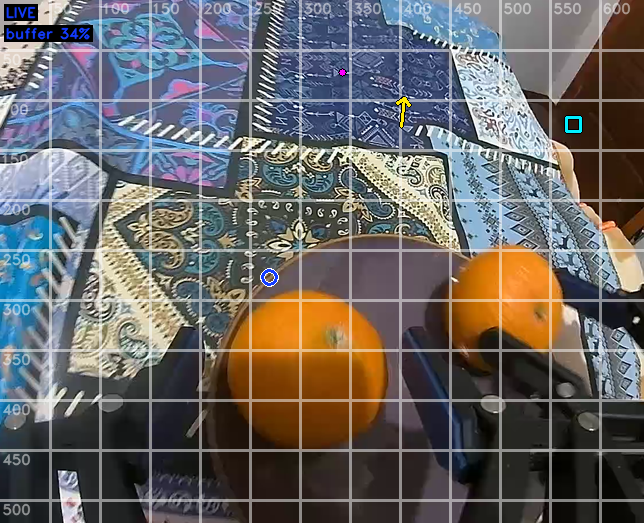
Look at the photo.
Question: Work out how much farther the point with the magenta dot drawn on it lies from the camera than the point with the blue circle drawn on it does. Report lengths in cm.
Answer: 11.9 cm

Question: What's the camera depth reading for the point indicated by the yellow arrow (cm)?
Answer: 28.8 cm

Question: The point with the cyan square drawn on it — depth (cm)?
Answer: 155.0 cm

